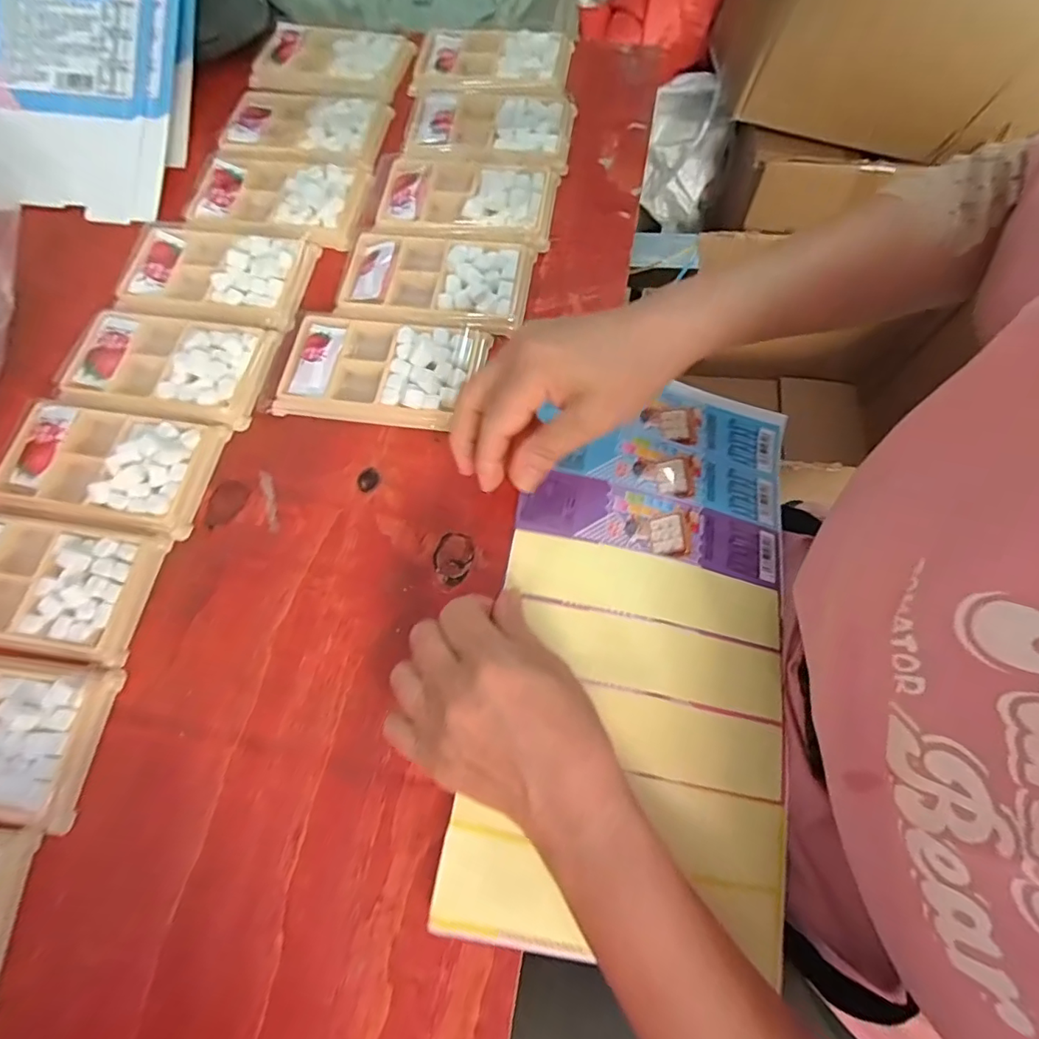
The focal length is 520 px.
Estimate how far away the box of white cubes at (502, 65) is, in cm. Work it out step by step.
Edges: (416, 61), (570, 60)
Real span ≈ 13.3 cm
Span in pixels = sqrt((570 - 416)^2 + (61 - 60)^2) = 154 px
Distance = focal length * real span / span in pixels = 520 * 13.3 / 154 = 44.9 cm
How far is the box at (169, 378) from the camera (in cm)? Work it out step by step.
Edges: (72, 353), (266, 384)
Real span ≈ 13.7 cm
Span in pixels = sqrt((266 - 72)^2 + (384 - 353)^2) = 196 px
Distance = focal length * real span / span in pixels = 520 * 13.7 / 196 = 36.3 cm
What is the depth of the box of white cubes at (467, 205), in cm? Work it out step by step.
Edges: (384, 190), (553, 212)
Real span ≈ 13.2 cm
Span in pixels = sqrt((553 - 384)^2 + (212 - 190)^2) = 170 px
Distance = focal length * real span / span in pixels = 520 * 13.2 / 170 = 40.4 cm
